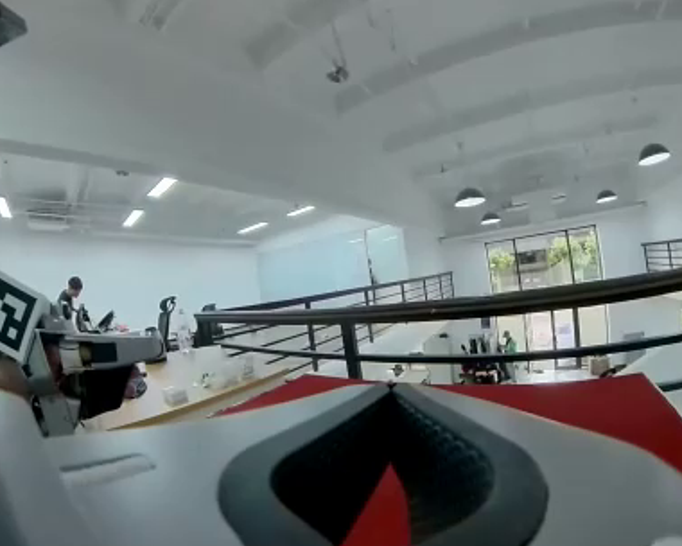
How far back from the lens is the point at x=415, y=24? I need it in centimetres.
216 centimetres
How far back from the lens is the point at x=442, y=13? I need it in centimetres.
196 centimetres
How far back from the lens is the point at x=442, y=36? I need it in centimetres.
229 centimetres
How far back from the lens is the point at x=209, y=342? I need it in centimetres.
220 centimetres
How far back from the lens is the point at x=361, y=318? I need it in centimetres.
122 centimetres
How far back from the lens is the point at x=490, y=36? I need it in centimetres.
217 centimetres
